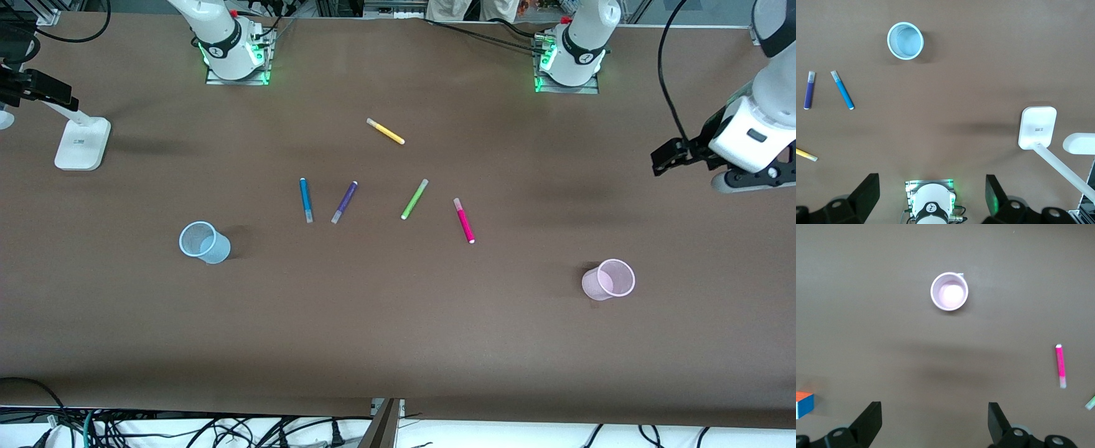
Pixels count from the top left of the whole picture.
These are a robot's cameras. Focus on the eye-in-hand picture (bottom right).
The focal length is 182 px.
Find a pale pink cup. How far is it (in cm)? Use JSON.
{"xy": [950, 292], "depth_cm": 52.0}
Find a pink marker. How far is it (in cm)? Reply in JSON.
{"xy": [1061, 367], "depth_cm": 52.3}
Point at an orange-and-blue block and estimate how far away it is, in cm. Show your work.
Pixel: (803, 404)
Edge pixels: (805, 392), (805, 414)
Span in the image = 414 - 392 = 22 px
True span ~ 7.2 cm
Distance from the camera = focal length * true span / span in the image = 182 * 7.2 / 22 = 59.6 cm
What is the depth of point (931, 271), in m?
0.52
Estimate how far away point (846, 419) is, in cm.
61.9
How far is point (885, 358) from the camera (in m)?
0.57
